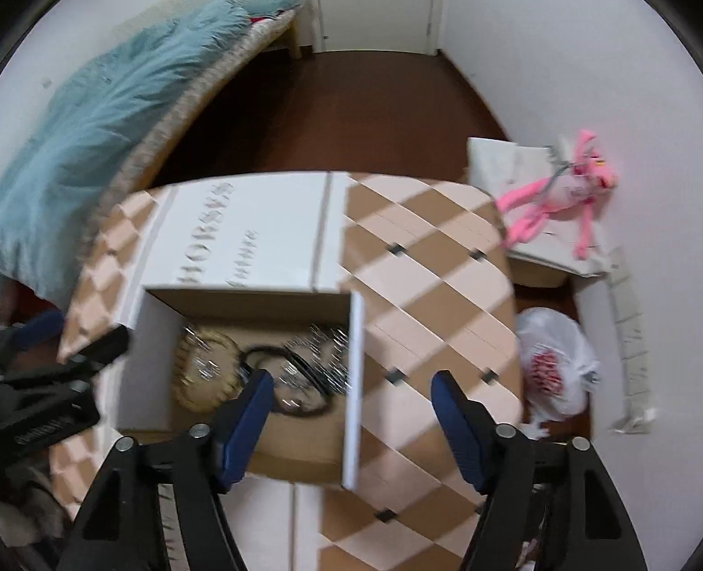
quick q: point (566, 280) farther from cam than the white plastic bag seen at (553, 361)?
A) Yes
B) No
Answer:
A)
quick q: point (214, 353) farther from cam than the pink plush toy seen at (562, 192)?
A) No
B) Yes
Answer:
A)
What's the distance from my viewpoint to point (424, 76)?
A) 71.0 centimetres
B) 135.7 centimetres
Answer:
B)
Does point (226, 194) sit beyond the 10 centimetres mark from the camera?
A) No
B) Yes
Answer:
B)
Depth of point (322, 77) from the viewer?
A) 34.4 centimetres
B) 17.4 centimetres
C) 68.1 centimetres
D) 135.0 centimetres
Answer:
D)
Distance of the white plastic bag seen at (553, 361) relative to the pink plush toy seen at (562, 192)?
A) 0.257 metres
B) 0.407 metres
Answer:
B)
